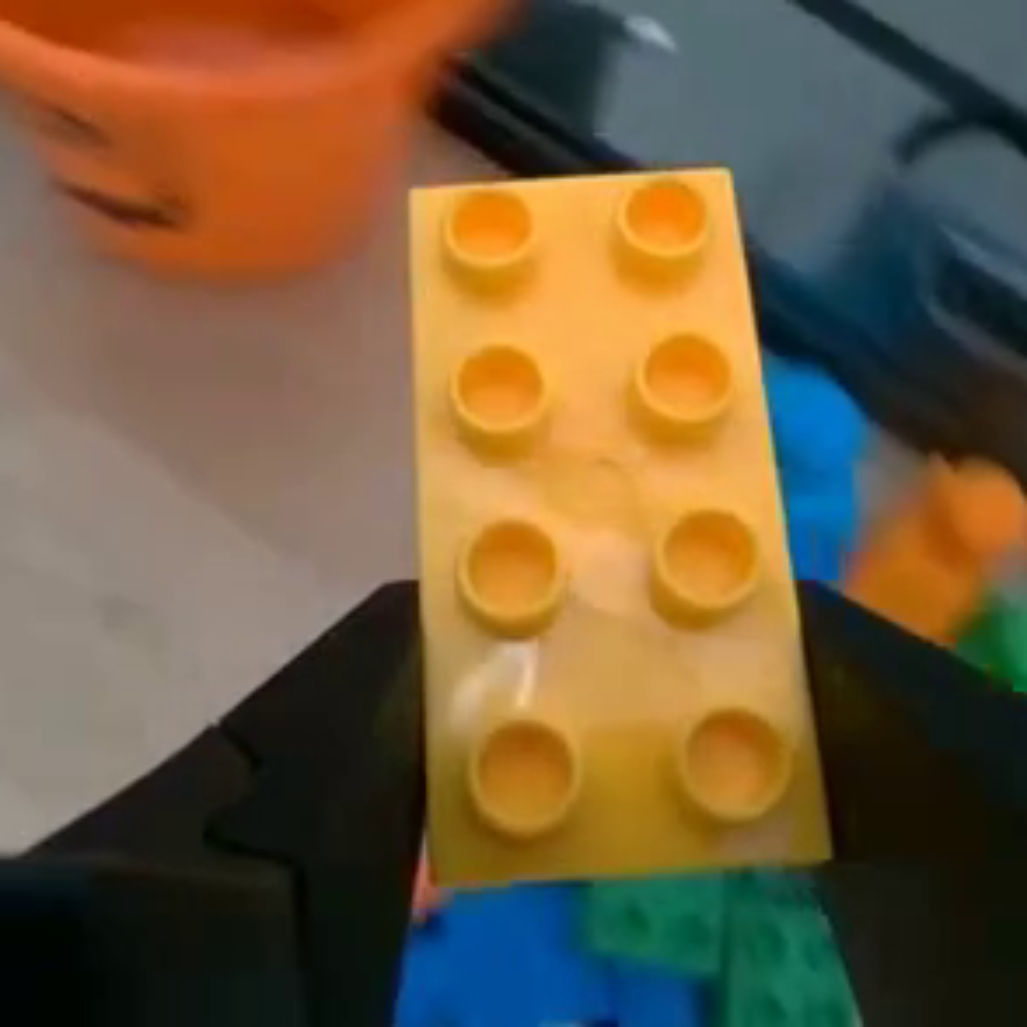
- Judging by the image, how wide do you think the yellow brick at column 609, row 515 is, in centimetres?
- 3.2cm
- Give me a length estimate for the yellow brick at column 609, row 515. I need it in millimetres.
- 63mm
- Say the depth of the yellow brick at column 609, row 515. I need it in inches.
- 3.9in
